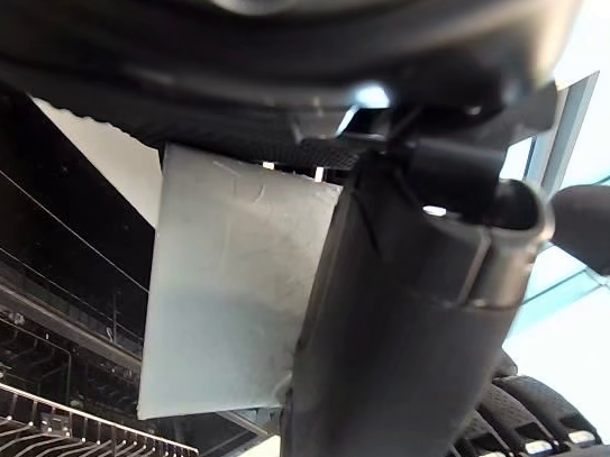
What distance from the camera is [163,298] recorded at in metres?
0.09

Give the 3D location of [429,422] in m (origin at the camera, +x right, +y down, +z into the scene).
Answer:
(0.023, 0.036, 0.062)

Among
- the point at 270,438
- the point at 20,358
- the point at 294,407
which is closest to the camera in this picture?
the point at 294,407

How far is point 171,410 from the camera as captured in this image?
9.0 cm

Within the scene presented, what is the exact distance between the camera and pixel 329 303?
6.4 cm

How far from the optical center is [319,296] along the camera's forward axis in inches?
2.71

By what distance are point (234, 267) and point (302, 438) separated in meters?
0.04

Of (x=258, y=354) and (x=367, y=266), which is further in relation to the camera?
(x=258, y=354)

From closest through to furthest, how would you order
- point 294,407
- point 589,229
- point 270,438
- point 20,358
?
point 294,407
point 589,229
point 20,358
point 270,438

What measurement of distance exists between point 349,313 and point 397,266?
0.52 inches

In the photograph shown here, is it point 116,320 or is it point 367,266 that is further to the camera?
point 116,320

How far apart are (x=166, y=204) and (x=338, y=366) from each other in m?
0.06

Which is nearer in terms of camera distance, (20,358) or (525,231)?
(525,231)

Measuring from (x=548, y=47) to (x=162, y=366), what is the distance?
0.10 metres

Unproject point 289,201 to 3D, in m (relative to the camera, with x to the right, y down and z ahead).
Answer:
(-0.004, -0.007, 0.092)

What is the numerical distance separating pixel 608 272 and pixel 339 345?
158 millimetres

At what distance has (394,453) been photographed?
0.214 ft

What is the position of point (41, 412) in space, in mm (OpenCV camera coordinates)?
(-259, 180, 319)

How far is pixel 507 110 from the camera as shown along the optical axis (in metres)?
0.05

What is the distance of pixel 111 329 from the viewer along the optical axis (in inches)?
12.01

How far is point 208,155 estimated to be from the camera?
84 mm

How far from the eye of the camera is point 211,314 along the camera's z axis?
9.0 cm

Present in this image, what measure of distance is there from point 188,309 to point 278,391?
0.04 meters
